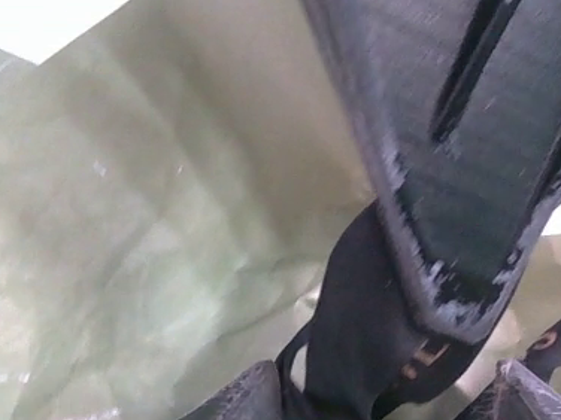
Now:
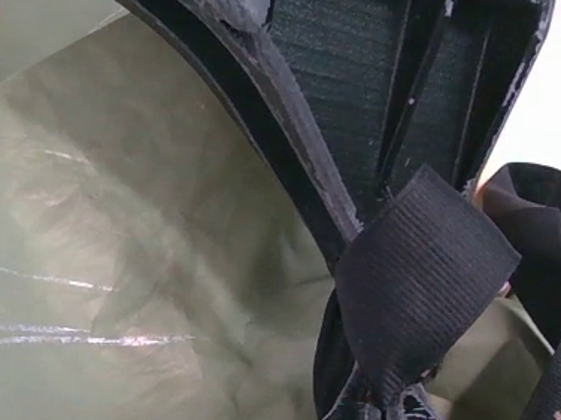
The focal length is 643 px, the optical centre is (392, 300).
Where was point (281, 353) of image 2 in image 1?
hidden
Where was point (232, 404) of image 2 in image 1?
out of view
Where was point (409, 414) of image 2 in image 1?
on the gripper
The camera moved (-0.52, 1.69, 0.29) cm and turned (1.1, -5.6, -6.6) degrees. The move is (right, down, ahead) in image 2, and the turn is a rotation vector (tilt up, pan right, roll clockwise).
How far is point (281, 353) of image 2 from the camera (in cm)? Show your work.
Match in image 1: hidden, so can't triangulate
Estimated depth: about 19.7 cm
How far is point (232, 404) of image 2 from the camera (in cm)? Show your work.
Match in image 1: out of view, so can't triangulate
Estimated depth: about 19.0 cm
